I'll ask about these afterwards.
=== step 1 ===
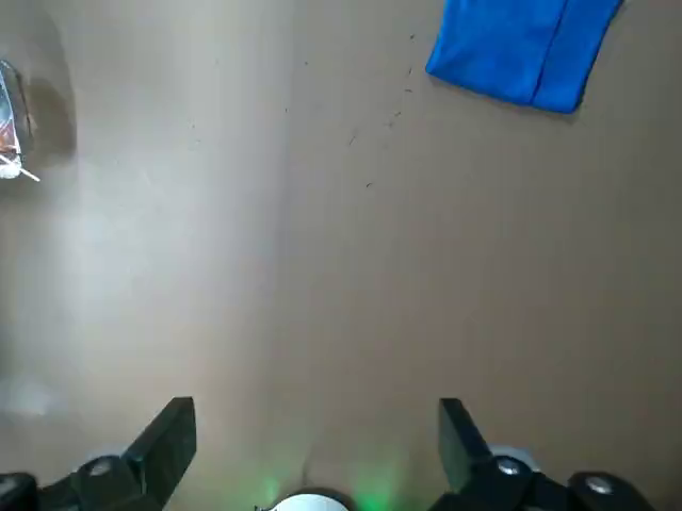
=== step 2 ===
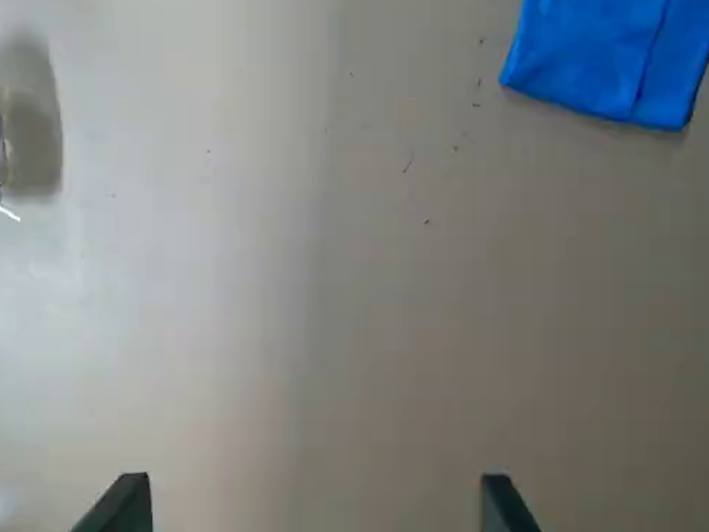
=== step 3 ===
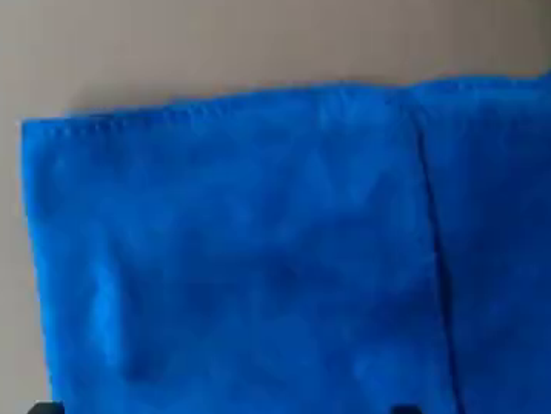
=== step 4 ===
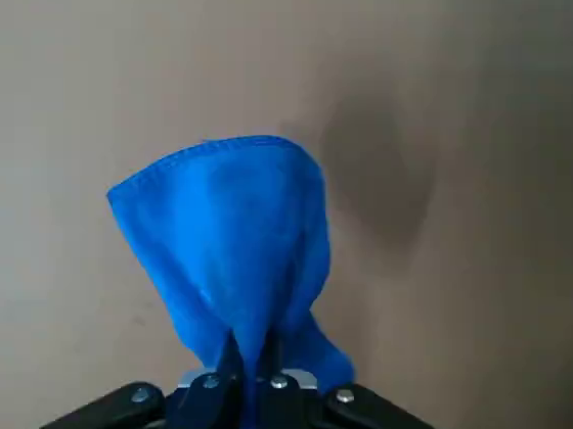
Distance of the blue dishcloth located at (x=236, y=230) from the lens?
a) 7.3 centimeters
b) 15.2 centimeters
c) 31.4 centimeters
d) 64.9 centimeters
b) 15.2 centimeters

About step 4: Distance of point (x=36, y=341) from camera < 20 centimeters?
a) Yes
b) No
b) No

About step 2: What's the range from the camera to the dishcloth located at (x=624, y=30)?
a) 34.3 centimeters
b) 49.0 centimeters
b) 49.0 centimeters

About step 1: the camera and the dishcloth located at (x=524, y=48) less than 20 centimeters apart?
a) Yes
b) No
b) No

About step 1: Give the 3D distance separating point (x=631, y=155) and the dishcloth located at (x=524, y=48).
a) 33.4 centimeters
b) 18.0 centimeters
b) 18.0 centimeters

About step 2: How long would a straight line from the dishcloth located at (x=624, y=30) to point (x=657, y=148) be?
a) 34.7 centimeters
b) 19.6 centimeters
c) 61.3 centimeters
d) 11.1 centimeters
d) 11.1 centimeters

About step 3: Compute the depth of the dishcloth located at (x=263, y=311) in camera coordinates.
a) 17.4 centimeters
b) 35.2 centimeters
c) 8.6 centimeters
a) 17.4 centimeters

